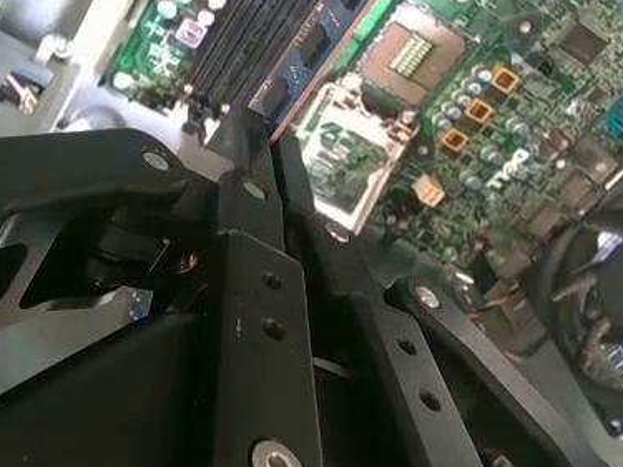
In terms of distance to the camera, between the surface at x=615, y=354 and the surface at x=417, y=243 the larger belongs to the surface at x=417, y=243.
The camera is separated from the surface at x=427, y=391 by 8.7 centimetres.
Relative to the camera, the surface at x=288, y=165 sits at a depth of 14.2 centimetres.
The surface at x=557, y=349 sits 32.8 centimetres from the camera.
From the camera's viewpoint, the closer of the surface at x=115, y=165 and the surface at x=259, y=162 is the surface at x=115, y=165.
The segment joining the surface at x=557, y=349 and the surface at x=115, y=165 has a length of 27.7 centimetres.
Between the surface at x=427, y=391 and the surface at x=259, y=162, the distance is 6.4 centimetres.
